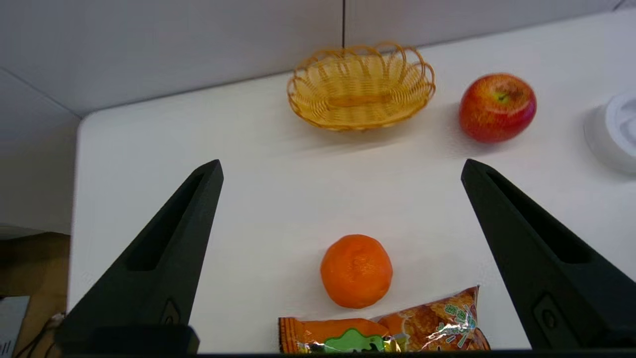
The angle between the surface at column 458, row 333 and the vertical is 86°.
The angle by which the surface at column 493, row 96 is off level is 6°.
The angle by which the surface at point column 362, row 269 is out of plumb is 83°.
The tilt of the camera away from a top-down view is 20°.
